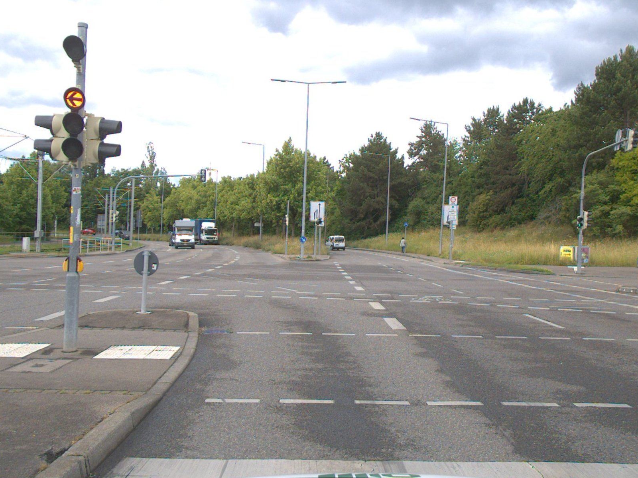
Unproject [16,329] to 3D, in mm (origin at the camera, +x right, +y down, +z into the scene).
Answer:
(-4703, 1337, 10159)

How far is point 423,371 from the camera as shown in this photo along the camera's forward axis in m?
7.33

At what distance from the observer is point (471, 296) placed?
17373 mm

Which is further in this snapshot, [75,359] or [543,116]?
[543,116]

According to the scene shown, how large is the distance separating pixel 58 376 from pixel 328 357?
3132 millimetres

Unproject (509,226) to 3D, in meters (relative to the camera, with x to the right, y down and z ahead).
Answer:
(20.01, -1.30, 67.20)

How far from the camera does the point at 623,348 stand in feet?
29.8

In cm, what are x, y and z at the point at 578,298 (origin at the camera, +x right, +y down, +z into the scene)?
(697, 154, 1714)

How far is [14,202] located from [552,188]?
5991 centimetres

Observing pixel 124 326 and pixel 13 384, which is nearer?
pixel 13 384

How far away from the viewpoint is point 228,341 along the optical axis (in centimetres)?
919

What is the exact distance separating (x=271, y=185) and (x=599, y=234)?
1146 inches

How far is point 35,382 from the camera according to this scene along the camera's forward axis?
6.42 meters

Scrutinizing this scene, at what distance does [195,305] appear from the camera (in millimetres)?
13609

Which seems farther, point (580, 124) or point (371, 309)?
point (580, 124)

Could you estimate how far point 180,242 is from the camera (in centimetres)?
6719

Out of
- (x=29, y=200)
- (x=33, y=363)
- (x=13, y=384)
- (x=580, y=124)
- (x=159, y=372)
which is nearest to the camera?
(x=13, y=384)

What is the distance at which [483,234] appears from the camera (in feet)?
213

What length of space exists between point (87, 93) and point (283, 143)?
181 feet

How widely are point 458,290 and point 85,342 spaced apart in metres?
13.3

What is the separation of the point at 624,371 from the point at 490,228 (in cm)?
6403

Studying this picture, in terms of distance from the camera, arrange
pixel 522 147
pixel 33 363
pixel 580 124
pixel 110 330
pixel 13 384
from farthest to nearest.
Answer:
pixel 522 147
pixel 580 124
pixel 110 330
pixel 33 363
pixel 13 384

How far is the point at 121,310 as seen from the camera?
38.1 feet
